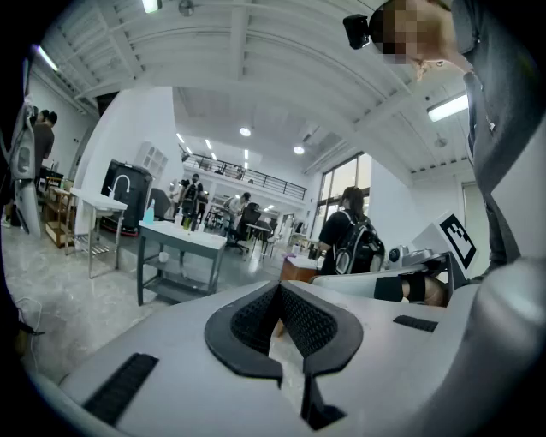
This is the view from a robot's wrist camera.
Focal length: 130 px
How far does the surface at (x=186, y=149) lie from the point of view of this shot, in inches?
255.9 in from the camera.

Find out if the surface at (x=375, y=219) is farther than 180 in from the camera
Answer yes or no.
No.

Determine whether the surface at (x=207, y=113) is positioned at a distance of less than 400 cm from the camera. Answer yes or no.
No.

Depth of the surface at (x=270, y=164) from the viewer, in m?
Somewhere near 6.926 m.

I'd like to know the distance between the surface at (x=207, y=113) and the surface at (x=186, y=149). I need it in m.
Close to 2.583 m.

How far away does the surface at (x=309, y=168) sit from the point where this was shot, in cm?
It's 676.0 cm away.

